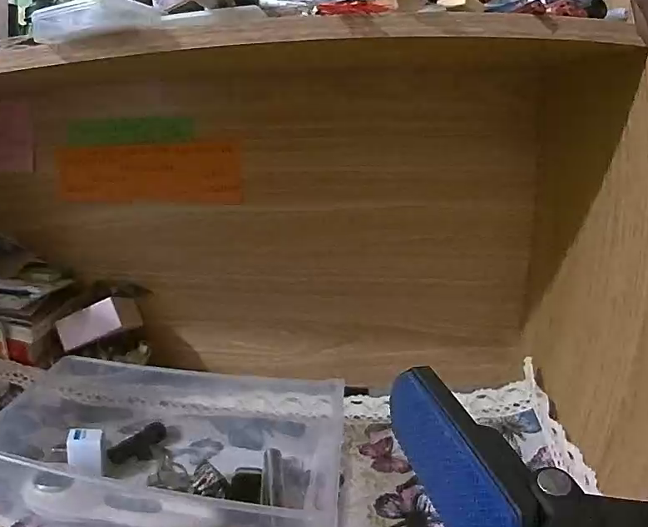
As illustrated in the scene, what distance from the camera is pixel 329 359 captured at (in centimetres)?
57.4

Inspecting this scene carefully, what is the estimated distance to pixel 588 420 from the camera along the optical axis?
1.229ft

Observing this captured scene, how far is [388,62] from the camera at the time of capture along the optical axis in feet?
1.38

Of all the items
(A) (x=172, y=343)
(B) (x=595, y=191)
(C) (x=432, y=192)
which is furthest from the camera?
(A) (x=172, y=343)

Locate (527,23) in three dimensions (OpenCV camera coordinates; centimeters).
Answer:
(13.5, -13.9, 27.7)

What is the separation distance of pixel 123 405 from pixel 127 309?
107 mm

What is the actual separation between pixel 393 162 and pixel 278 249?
0.15 m

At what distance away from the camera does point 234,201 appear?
0.53 m

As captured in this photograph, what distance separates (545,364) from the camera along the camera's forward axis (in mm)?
479

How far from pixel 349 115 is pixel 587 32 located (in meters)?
0.27

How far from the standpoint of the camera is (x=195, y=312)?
55.9 cm

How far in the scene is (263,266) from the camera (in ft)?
1.79

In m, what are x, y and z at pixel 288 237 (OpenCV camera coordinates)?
(-0.037, -0.027, 0.536)

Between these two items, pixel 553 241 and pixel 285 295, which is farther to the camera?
pixel 285 295

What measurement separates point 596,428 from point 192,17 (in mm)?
417

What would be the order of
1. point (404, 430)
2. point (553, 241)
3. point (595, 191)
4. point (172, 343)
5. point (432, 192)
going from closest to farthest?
point (404, 430)
point (595, 191)
point (553, 241)
point (432, 192)
point (172, 343)

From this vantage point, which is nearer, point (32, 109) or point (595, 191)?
point (595, 191)

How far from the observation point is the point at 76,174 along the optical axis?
51.3 cm

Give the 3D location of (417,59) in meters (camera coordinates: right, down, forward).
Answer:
(0.087, -0.167, 0.409)

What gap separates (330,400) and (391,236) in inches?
7.44

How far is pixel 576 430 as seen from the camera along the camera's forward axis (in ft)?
1.28

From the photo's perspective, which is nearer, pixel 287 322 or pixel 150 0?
pixel 150 0

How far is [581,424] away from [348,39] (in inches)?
13.78
